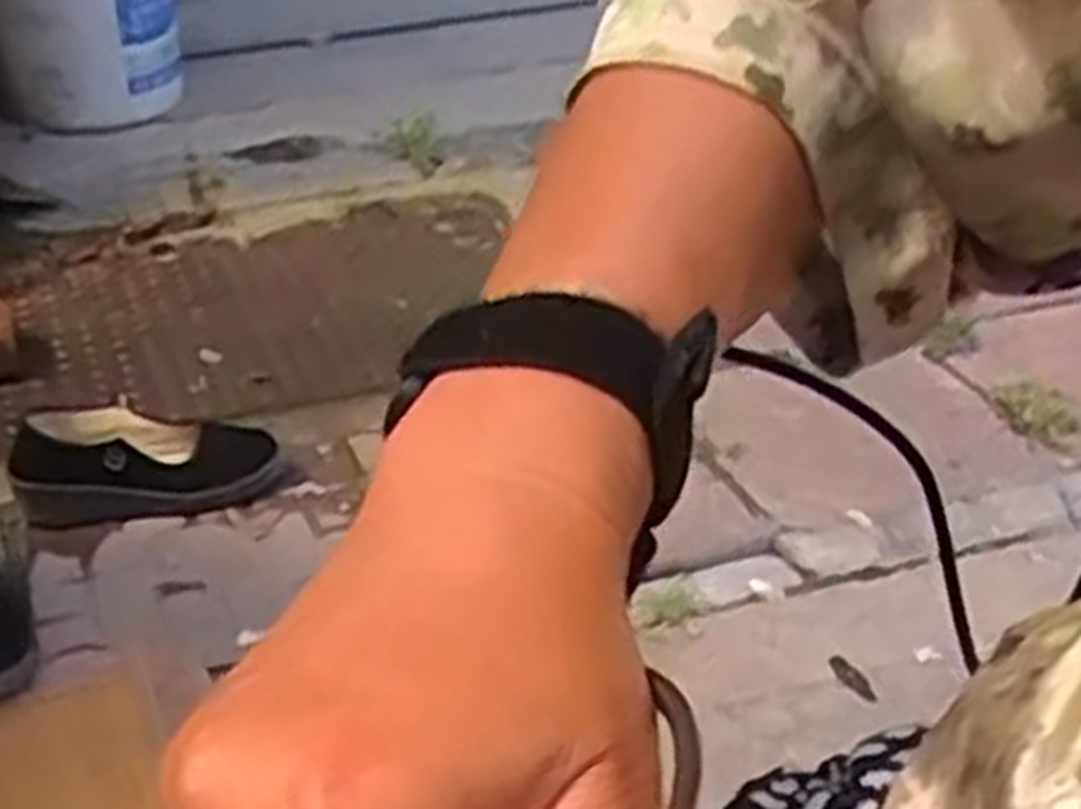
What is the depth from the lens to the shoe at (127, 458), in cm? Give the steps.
Edges: (8, 475), (280, 453)
Real span parallel to the image plane: about 24.2 cm
Apparent span = sqrt((280 - 8)^2 + (475 - 453)^2) = 273 px
Focal length: about 1370 px
Distance from the camera = focal length * real span / apparent span = 1370 * 24.2 / 273 = 121.4 cm
